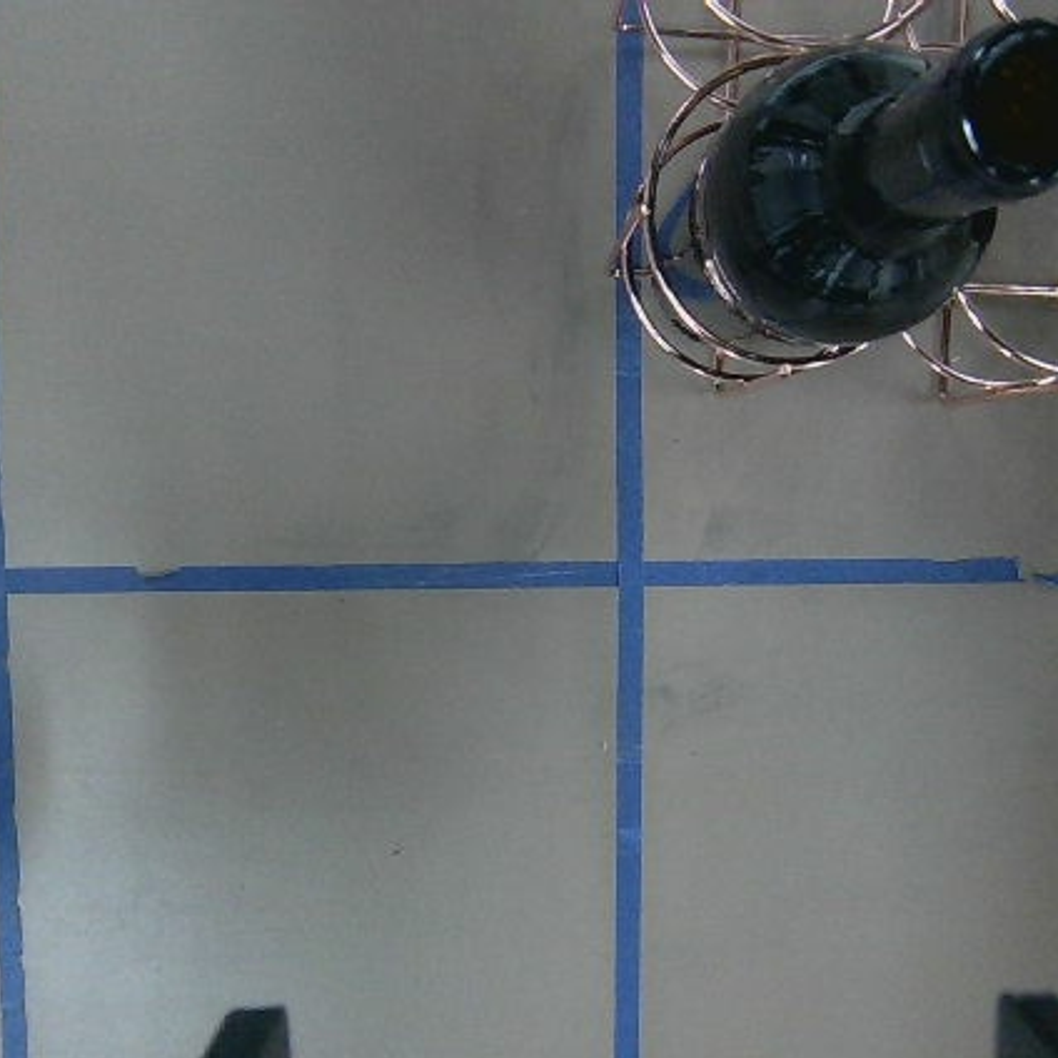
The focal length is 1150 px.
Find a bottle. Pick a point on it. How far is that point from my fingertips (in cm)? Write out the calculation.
Where the fingertips would meet: at (637, 1025), depth ≈ 16.0 cm
Bottle: at (852, 180), depth ≈ 24.1 cm
Ahead = object depth − fingertip depth = 24.1 − 16.0 = 8.1 cm
Right of the fingertips ≈ 5.0 cm
Down from the fingertips ≈ -14.6 cm
Straight-line distance = √(ahead² + right² + down²) = √(8.1² + 5.0² + (-14.6)²) = 17.4 cm
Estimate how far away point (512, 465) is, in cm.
44.3
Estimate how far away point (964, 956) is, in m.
0.470
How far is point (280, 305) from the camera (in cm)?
43.4
